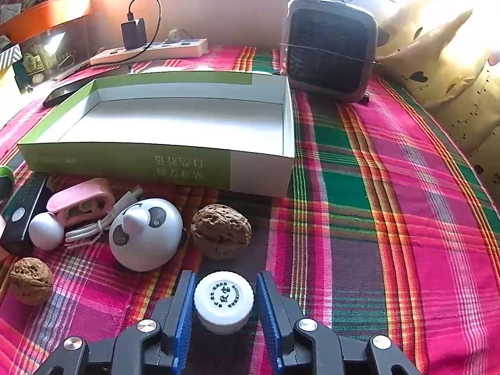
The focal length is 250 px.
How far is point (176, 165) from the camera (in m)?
0.159
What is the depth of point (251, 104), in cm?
25.1
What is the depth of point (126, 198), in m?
0.147
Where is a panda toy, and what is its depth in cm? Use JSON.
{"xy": [145, 234], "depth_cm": 12.8}
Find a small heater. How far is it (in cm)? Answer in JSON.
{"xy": [331, 49], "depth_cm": 22.4}
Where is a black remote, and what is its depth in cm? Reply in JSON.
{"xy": [24, 213], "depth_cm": 13.4}
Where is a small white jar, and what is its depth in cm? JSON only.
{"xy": [224, 300], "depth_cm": 10.6}
